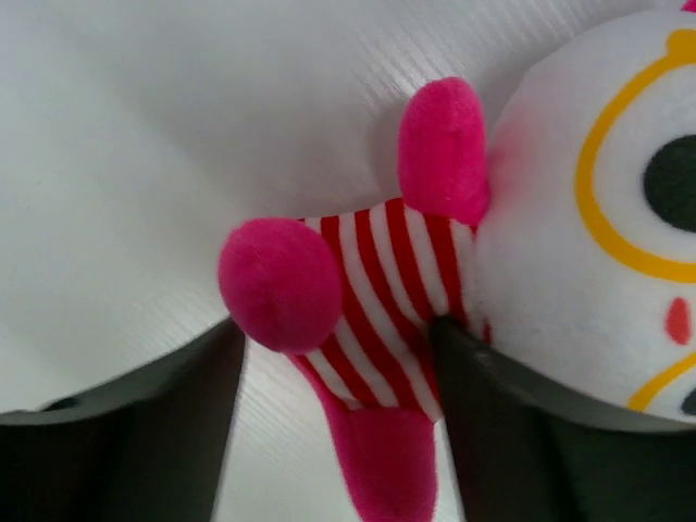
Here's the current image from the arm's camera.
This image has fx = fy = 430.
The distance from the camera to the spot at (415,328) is 13.2 cm.
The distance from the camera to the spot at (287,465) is 21.2 cm.
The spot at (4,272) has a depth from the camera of 18.2 cm.
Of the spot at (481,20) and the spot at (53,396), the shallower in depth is the spot at (481,20).
